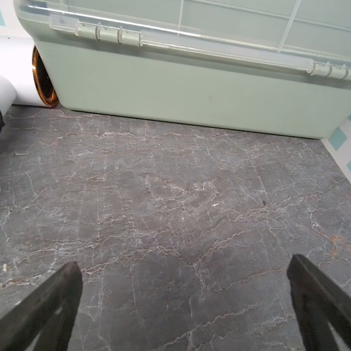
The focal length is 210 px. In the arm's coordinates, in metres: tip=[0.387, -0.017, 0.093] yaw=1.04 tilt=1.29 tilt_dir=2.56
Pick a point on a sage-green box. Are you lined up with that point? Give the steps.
Sage-green box: at (210, 85)
Going straight down, the gripper lands at: (165, 322)
Gap right in the picture: about 0.032 m
Gap up in the picture: about 0.200 m
Picture right, in the arm's axes = (cos(yaw), sin(yaw)) = (cos(1.04), sin(1.04)) = (0.506, 0.862)
Picture up, in the arm's axes = (-sin(yaw), cos(yaw)) = (-0.862, 0.506)
Move = gap right * picture right + gap up * picture up = 0.032 * (0.506, 0.862) + 0.200 * (-0.862, 0.506) = (-0.156, 0.129) m
New position = tip + move = (0.387, -0.017) + (-0.156, 0.129) = (0.231, 0.112) m
Length of the move = sqrt((-0.156)^2 + 0.129^2) = 0.202 m
Lined up (within 0.02 m)? 0.202 >= 0.02, so no
